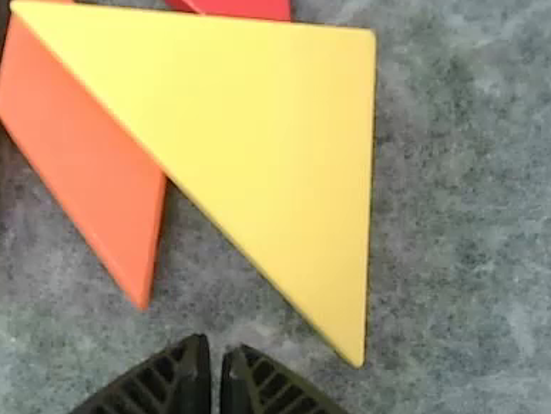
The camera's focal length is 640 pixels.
Find the distance between the surface at (34, 158) and the camera. Give it in cm. Number only.
12.4
Is the surface at (174, 209) or is the surface at (547, 24) the farther one from the camera?
surface at (547, 24)
What distance separates the surface at (504, 238) from the camera (cm)? Number only.
15.1
Tell me the distance from the viewpoint to the surface at (208, 401). Give it in cm. Number only.
11.9
